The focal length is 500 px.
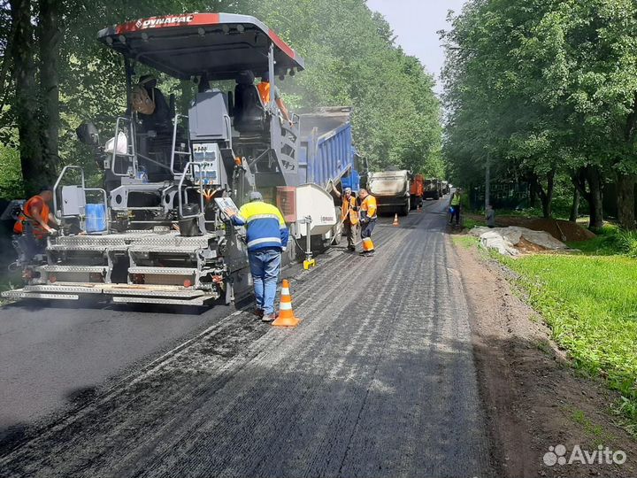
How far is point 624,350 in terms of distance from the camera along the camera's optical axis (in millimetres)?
4965

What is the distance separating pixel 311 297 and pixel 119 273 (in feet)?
8.44

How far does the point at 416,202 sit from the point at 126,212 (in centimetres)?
2804

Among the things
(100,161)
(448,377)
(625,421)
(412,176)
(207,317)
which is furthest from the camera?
(412,176)

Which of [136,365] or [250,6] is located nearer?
[136,365]

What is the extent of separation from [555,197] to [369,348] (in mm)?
31858

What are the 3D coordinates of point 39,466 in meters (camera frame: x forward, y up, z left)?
(2.82, -1.28, 1.56)

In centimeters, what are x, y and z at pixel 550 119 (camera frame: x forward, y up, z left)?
(1383, 330, -638)

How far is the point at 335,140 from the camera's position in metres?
11.9

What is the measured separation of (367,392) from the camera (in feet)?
12.6

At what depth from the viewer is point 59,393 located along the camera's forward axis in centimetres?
381

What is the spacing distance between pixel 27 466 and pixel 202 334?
2470mm

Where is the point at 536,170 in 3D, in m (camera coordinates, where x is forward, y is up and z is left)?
(14.19, 1.93, -6.15)

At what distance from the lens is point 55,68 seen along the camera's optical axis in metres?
11.3

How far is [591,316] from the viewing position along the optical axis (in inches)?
242

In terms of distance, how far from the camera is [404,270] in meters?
9.38

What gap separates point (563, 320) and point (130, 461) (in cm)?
506

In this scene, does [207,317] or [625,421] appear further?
[207,317]

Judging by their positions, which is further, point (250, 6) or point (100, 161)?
point (250, 6)

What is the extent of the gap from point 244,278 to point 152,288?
136 cm

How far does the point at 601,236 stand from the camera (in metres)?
16.6

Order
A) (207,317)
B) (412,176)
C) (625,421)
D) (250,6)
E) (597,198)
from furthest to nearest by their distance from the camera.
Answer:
(412,176), (597,198), (250,6), (207,317), (625,421)

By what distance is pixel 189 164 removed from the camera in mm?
6426
